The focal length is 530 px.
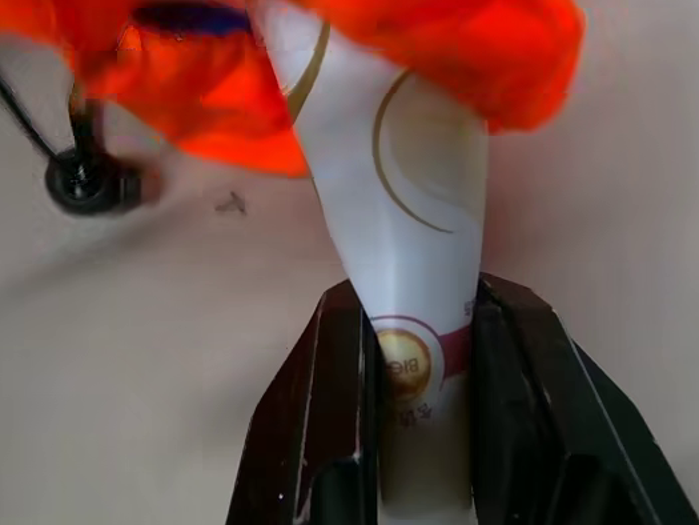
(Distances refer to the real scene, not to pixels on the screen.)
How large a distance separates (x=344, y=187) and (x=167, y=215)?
0.08 metres

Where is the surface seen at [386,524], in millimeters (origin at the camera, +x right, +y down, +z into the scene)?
(5, 39, 78)

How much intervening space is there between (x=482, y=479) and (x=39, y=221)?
120 mm

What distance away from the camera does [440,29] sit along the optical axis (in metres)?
0.06

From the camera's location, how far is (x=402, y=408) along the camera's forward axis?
7.4cm

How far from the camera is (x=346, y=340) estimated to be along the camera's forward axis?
0.07 m

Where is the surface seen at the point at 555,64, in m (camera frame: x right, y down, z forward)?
(0.028, -0.027, 0.070)

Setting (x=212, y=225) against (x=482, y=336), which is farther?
(x=212, y=225)

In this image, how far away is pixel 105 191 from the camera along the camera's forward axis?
0.14 metres

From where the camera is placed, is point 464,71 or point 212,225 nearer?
point 464,71

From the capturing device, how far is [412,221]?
70mm

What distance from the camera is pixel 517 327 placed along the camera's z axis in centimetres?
6.9

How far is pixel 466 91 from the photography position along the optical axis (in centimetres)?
6.8

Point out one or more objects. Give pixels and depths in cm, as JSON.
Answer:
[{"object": "white tube", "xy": [406, 177], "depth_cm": 6.9}, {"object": "toggle", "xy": [85, 180], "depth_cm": 13.5}]

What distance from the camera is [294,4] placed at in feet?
0.21

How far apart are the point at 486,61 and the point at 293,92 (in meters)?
0.03

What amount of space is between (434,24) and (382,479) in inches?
2.40
